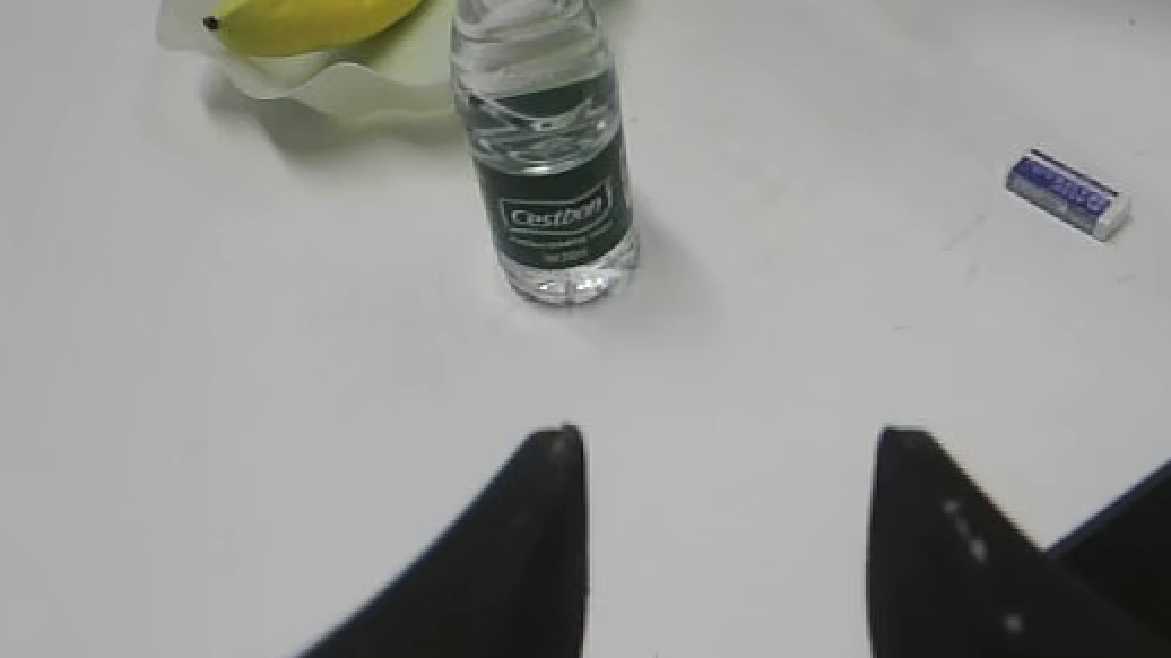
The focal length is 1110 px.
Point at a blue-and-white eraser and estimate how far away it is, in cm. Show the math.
Pixel: (1041, 177)
Opposite edges: (1015, 165), (1123, 223)
Size in the image = √((1123 - 1015)² + (223 - 165)²) = 123 px
Real size ≈ 5.0 cm
Distance from the camera = focal length · real size / size in the image = 1110 · 5.0 / 123 = 45.1 cm
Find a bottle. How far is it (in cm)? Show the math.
Pixel: (532, 68)
Opposite edges: (458, 103), (617, 77)
Size in the image = √((617 - 458)² + (103 - 77)²) = 161 px
Real size ≈ 5.6 cm
Distance from the camera = focal length · real size / size in the image = 1110 · 5.6 / 161 = 38.6 cm
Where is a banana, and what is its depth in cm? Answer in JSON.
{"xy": [351, 3], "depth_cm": 54.0}
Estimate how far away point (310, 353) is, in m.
0.443
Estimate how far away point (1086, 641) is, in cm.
7.8
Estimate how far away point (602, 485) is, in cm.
39.7
